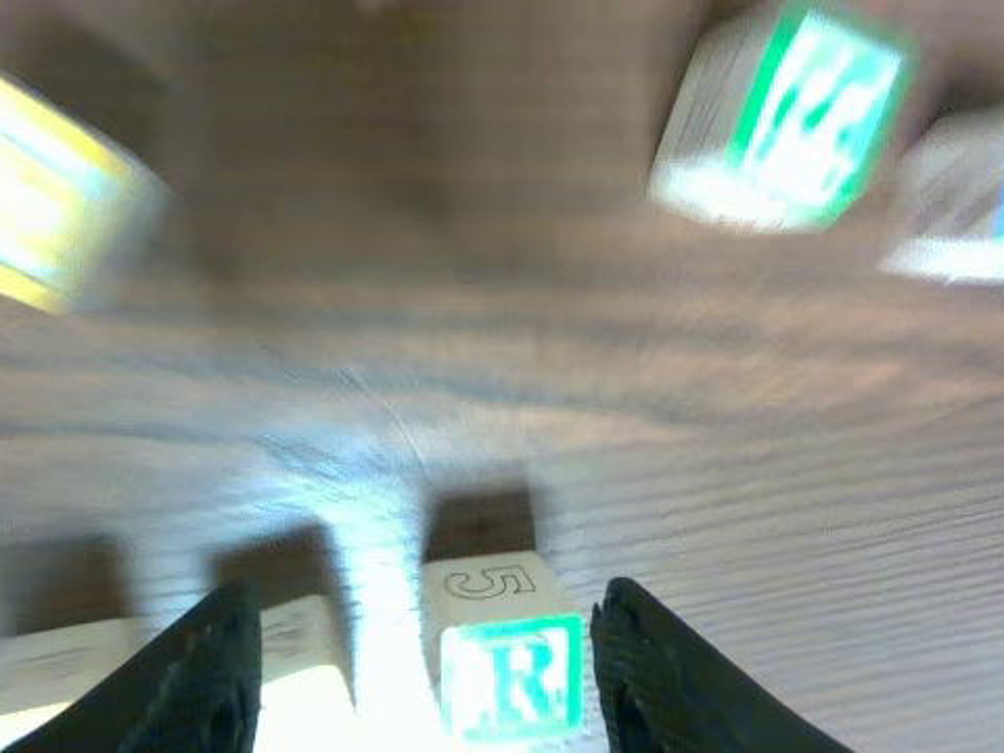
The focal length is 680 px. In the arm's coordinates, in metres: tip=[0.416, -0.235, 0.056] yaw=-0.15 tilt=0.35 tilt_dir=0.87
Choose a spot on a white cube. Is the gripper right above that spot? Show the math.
White cube: pixel (797, 80)
Where the gripper would land: (367, 481)
Error right in the picture ≈ 0.075 m
Error up in the picture ≈ 0.083 m
Picture right, in the arm's axes = (cos(yaw), sin(yaw)) = (cos(-0.15), sin(-0.15)) = (0.989, -0.149)
Picture up, in the arm's axes = (-sin(yaw), cos(yaw)) = (0.149, 0.989)
Move = error right × picture right + error up × picture up = 0.075 × (0.989, -0.149) + 0.083 × (0.149, 0.989) = (0.087, 0.071) m
New position = tip + move = (0.416, -0.235) + (0.087, 0.071) = (0.503, -0.164) m
Distance to move = √(0.087² + 0.071²) = 0.112 m
Lined up (within 0.02 m)? 0.112 ≥ 0.02, so no
